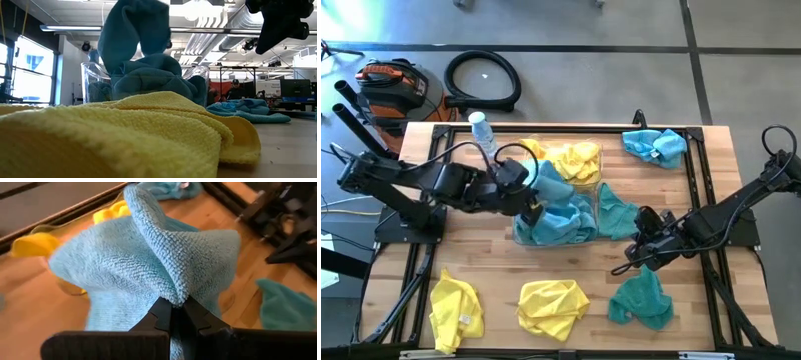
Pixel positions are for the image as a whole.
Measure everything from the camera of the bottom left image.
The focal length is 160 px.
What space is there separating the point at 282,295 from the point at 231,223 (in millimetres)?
275

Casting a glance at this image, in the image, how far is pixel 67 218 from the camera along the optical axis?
431 mm

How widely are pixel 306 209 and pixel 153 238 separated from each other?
35.0cm

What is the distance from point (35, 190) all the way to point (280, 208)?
6.081 ft

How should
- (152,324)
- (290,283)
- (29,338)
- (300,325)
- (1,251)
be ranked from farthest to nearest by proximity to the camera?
(290,283), (300,325), (1,251), (29,338), (152,324)

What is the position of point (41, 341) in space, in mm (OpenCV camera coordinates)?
(-235, 136, 314)

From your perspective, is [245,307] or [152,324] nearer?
[152,324]

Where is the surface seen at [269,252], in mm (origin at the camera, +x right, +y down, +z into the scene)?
(362, -65, 526)

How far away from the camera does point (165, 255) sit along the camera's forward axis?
9.6cm

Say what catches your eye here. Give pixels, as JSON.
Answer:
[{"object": "teal towel", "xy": [163, 260]}]

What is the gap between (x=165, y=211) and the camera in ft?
1.692

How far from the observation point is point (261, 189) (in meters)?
0.659

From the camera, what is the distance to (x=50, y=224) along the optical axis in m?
0.412

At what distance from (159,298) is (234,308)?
39.0 cm

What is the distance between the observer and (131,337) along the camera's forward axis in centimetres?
3.5

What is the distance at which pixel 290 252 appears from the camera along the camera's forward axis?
294 millimetres

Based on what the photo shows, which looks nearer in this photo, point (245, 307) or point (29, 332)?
point (29, 332)

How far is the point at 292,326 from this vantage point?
412 millimetres
